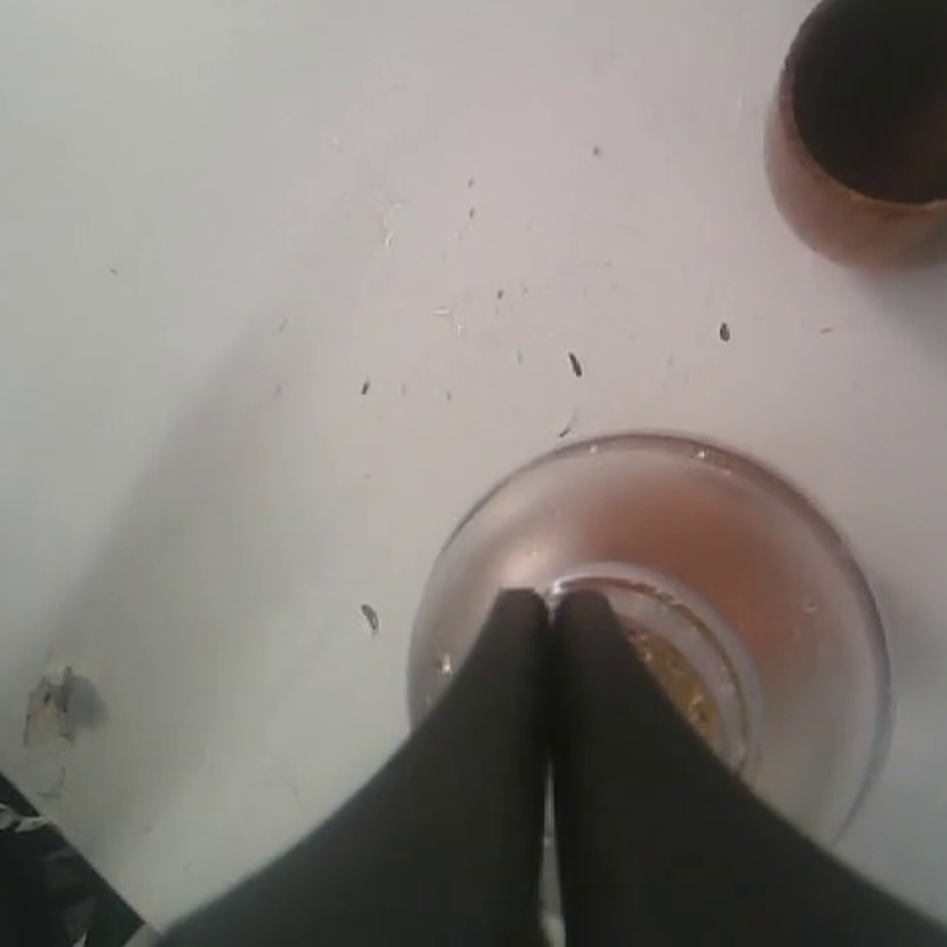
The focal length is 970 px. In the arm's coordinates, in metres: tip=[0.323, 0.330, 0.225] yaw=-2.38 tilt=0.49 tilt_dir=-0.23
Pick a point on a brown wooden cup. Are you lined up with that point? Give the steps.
Brown wooden cup: pixel (914, 107)
Spot straight below the gripper: (709, 566)
Gap right in the picture: about 0.059 m
Gap up in the picture: about 0.137 m
Picture right, in the arm's axes = (cos(yaw), sin(yaw)) = (cos(-2.38), sin(-2.38)) = (-0.724, -0.690)
Picture up, in the arm's axes = (-sin(yaw), cos(yaw)) = (0.690, -0.724)
Move = gap right * picture right + gap up * picture up = 0.059 * (-0.724, -0.690) + 0.137 * (0.690, -0.724) = (0.052, -0.140) m
Target = tip + move = (0.323, 0.330) + (0.052, -0.140) = (0.375, 0.190) m
Length of the move = sqrt(0.052^2 + (-0.140)^2) = 0.149 m
Lined up (within 0.02 m)? 0.149 >= 0.02, so no
